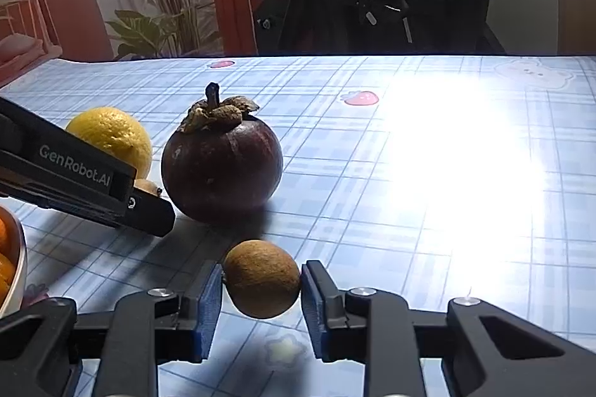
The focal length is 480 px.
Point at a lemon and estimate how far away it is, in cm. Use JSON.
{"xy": [111, 130], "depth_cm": 25.1}
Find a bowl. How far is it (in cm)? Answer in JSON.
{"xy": [16, 287], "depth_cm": 18.4}
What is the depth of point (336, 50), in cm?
114.8
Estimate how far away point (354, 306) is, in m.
0.10
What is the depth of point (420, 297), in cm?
16.9
